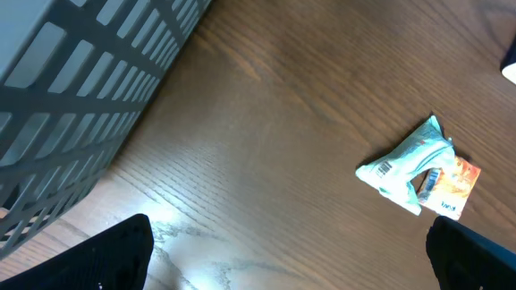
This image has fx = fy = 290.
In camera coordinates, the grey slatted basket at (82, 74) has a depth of fourteen centimetres.
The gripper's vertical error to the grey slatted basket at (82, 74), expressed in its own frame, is three centimetres up.
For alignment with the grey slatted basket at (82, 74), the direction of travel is left.
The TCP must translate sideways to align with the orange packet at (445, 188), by twenty centimetres right.
